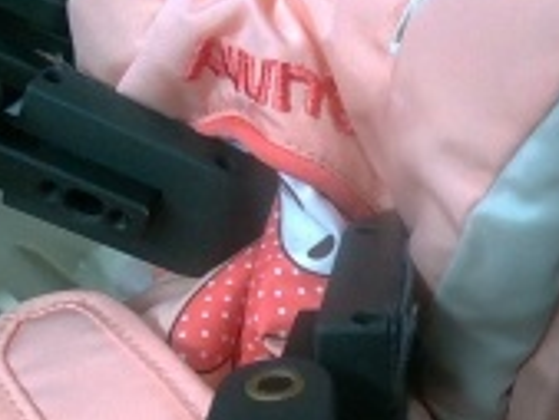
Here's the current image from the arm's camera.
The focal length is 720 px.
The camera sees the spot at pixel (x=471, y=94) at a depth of 75mm.
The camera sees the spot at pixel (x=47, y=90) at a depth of 95mm.
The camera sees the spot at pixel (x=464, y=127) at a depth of 76mm.
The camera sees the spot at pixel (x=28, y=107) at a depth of 95mm.
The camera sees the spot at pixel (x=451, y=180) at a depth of 78mm.
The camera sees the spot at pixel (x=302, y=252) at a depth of 96mm.
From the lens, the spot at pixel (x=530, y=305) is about 80mm away.
